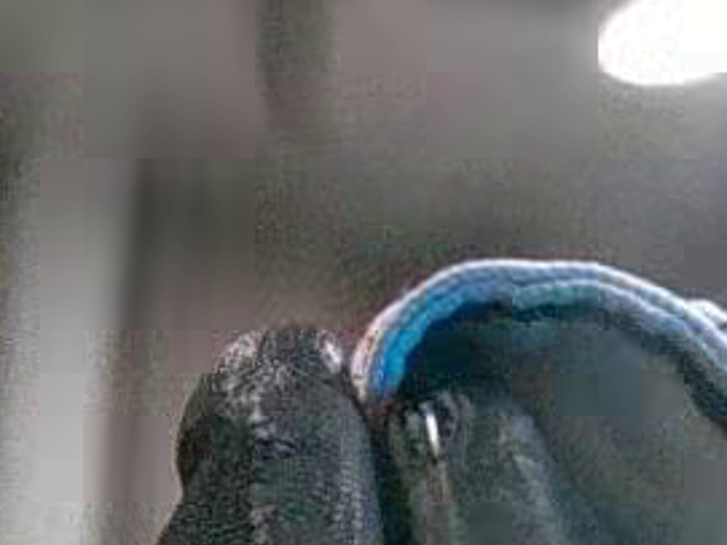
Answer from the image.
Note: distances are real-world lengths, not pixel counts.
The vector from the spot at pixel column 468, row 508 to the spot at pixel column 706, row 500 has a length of three centimetres.
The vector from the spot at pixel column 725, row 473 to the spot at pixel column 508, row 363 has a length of two centimetres.
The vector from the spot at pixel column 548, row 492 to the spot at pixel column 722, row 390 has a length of three centimetres.
